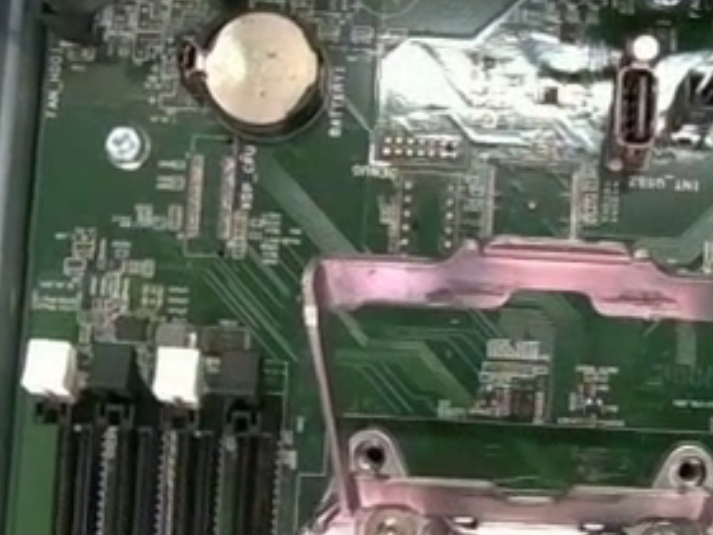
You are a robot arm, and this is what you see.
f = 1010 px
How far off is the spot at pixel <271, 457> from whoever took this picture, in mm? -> Approx. 178 millimeters.
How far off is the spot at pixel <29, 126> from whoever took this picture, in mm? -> Approx. 193 millimeters.
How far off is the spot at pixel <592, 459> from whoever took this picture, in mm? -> Approx. 172 millimeters.
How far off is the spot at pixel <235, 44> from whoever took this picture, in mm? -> Approx. 185 millimeters.
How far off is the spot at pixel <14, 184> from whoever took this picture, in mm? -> Approx. 189 millimeters.
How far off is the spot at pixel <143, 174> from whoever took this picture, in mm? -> Approx. 190 millimeters.
